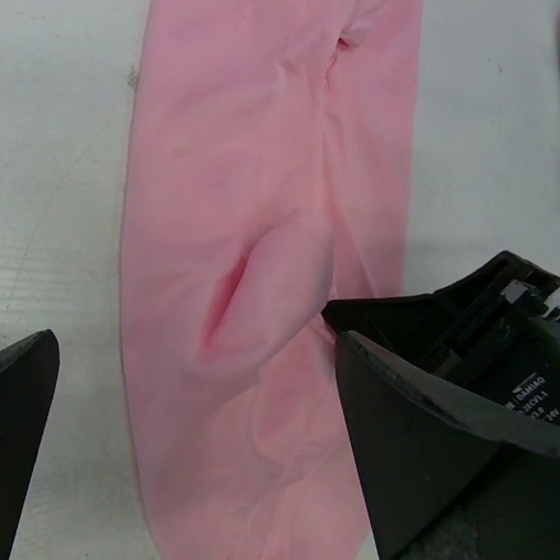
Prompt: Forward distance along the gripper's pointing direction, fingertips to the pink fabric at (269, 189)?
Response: 17.2 cm

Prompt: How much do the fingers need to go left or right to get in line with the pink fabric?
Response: 3.8 cm right

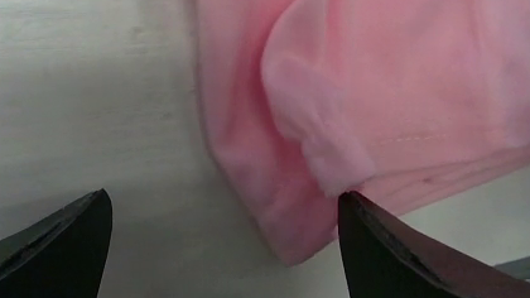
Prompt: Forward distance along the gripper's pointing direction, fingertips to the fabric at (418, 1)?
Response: 6.9 cm

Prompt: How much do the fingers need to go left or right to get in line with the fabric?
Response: 6.7 cm right

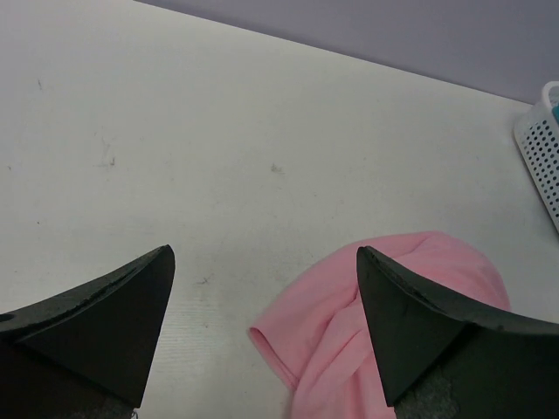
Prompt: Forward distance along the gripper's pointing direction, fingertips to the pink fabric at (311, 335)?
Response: 4.3 cm

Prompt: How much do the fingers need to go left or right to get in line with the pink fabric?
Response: 3.8 cm right

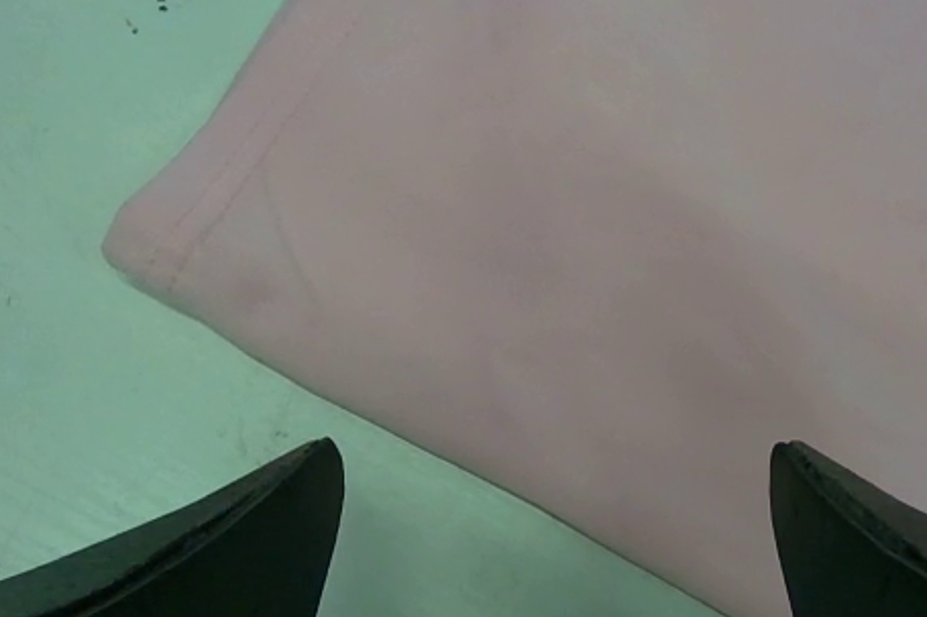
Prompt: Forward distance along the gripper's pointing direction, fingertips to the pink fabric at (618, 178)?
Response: 11.2 cm

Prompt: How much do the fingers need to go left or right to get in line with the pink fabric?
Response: 1.3 cm right

